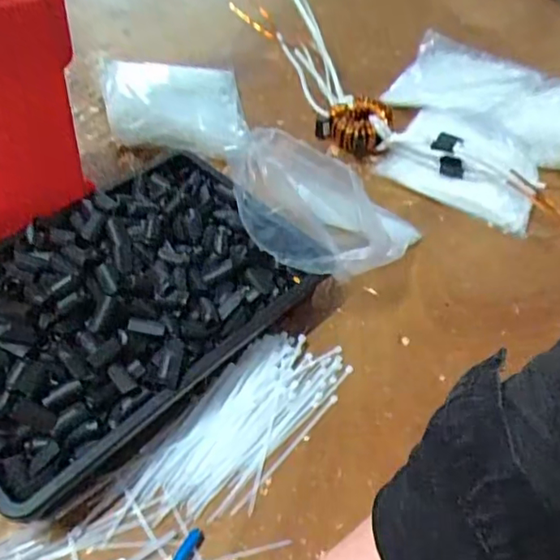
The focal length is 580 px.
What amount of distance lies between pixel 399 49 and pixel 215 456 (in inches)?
34.22

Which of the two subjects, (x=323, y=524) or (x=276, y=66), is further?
(x=276, y=66)

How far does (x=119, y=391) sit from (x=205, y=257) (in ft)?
0.50

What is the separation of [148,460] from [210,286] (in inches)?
6.41

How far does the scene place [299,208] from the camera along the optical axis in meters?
0.66

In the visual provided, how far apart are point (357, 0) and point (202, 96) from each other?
17.11 inches

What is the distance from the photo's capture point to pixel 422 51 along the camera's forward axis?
949 mm

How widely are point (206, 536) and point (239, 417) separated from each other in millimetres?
103

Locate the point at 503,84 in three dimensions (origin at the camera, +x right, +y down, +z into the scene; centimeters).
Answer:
(32.9, -28.8, 85.1)

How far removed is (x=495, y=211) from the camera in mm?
731

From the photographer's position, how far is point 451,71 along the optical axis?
0.88 metres

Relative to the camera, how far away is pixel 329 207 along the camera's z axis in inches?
26.29

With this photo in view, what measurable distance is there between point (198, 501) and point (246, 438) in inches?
2.66

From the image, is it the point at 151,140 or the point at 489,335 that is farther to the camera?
the point at 151,140

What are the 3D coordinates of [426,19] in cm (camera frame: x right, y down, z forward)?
(27.2, -48.4, 107.3)

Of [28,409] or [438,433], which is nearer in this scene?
[438,433]

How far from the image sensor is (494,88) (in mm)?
838

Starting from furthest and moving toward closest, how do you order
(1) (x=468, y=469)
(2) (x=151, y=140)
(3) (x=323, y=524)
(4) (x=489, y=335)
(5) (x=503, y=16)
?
(5) (x=503, y=16), (2) (x=151, y=140), (4) (x=489, y=335), (3) (x=323, y=524), (1) (x=468, y=469)

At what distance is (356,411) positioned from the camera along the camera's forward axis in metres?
0.55

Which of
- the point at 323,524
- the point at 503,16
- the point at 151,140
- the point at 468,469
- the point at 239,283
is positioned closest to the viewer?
the point at 468,469

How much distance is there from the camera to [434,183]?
2.449 ft

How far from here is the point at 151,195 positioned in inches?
23.84

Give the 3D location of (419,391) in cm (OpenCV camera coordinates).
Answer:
(13.8, 11.1, 57.4)
